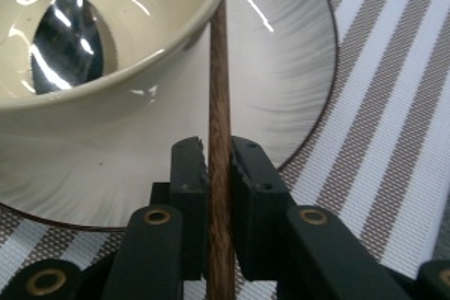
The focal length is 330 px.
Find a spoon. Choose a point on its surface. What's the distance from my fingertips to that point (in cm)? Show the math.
Where the fingertips would meet: pixel (209, 170), depth ~ 11.2 cm
Spoon: pixel (72, 44), depth ~ 12.2 cm
Ahead = object depth - fingertip depth = 12.2 - 11.2 = 1.0 cm
Right of the fingertips ~ -5.0 cm
Down from the fingertips ~ -4.6 cm
Distance = sqrt(ahead**2 + right**2 + down**2) = sqrt(1.0**2 + (-5.0)**2 + (-4.6)**2) = 6.9 cm
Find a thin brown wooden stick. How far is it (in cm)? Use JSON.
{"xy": [221, 294], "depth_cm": 7.8}
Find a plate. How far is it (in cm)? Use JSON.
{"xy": [71, 180], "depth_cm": 13.2}
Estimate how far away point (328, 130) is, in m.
0.159
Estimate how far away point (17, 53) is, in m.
0.151
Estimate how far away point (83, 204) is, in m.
0.121
